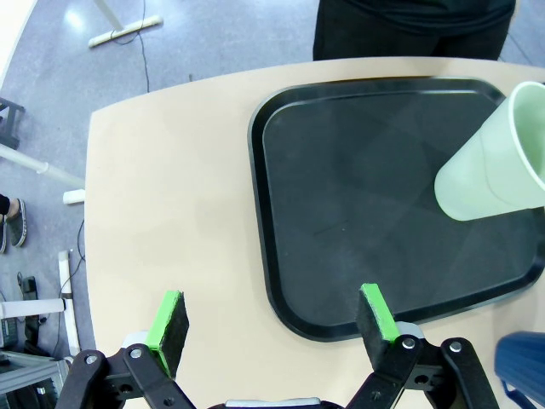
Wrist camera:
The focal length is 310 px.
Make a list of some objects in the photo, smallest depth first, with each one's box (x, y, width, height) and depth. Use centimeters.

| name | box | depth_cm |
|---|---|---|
| light green cup | [434, 82, 111, 139] | 16.4 |
| black tray | [249, 78, 296, 263] | 31.0 |
| gray shoe | [6, 199, 20, 48] | 122.8 |

